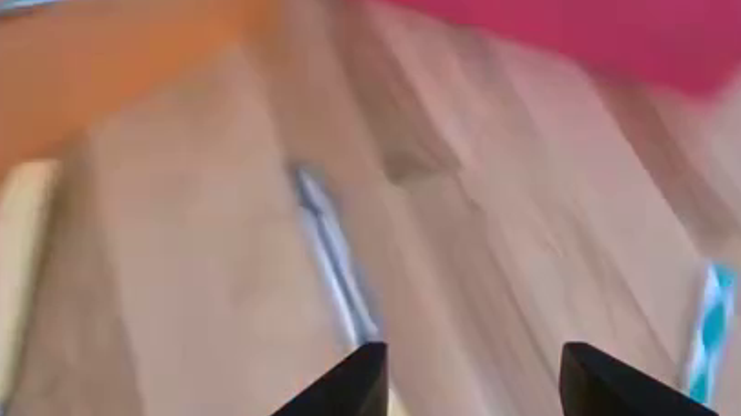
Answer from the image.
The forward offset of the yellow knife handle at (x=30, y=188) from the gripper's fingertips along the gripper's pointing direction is 16.0 cm.
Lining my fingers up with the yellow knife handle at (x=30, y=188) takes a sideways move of 18.5 cm to the left.
